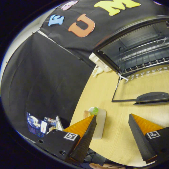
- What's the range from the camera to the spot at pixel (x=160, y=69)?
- 15.8 centimeters
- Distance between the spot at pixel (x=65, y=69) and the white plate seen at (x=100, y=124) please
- 87.0 centimeters
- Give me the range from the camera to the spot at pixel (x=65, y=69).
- 95.5 centimeters
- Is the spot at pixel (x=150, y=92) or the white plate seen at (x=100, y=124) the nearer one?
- the spot at pixel (x=150, y=92)
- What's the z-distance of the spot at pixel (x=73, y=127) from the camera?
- 10.1 centimeters
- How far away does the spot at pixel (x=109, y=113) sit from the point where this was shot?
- 25.4 centimeters
